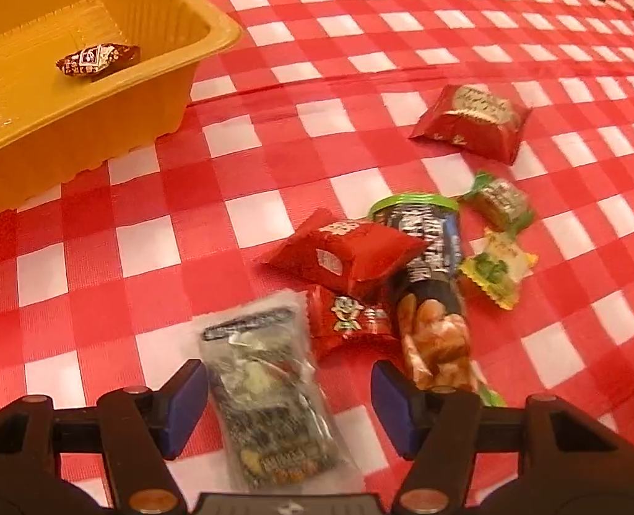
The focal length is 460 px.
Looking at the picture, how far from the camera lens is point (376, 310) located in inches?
7.29

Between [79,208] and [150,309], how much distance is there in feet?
0.237

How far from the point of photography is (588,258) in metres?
0.236

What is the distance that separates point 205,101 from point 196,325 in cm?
14.7

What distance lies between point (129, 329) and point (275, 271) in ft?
0.233

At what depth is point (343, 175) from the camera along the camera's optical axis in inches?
9.59

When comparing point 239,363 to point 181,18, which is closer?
point 239,363

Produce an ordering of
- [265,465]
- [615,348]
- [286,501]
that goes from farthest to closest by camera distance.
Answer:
[615,348]
[265,465]
[286,501]

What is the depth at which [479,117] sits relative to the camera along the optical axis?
24.2 cm

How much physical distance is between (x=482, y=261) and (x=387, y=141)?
0.093 meters

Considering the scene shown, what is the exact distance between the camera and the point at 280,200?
0.231 meters

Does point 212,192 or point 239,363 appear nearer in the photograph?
point 239,363

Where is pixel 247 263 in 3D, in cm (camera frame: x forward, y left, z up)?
(21.2, 3.2, -0.3)

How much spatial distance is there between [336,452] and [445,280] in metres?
0.085

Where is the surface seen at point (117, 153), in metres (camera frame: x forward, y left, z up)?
(0.230, 0.107, 0.056)

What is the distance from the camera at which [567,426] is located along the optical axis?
81 mm

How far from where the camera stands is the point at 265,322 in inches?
6.93

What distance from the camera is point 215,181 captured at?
0.762 ft

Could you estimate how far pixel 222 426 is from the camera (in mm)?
159

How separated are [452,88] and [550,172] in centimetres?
8.3

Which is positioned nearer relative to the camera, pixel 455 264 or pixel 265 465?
pixel 265 465

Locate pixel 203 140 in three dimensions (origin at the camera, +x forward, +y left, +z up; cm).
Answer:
(24.4, 6.2, 6.5)

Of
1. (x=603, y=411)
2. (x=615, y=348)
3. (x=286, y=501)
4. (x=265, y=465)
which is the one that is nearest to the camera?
(x=286, y=501)
